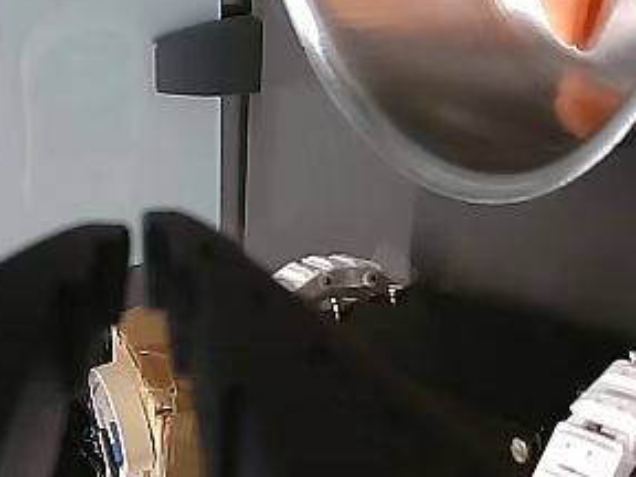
Quick one: depth of the spot at pixel (350, 221) in inches?
Answer:
Somewhere near 21.4 inches.
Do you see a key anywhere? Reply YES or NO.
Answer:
NO
Find the pan. Give the pixel, then the depth in inches.
Answer:
(394, 109), 12.9 inches
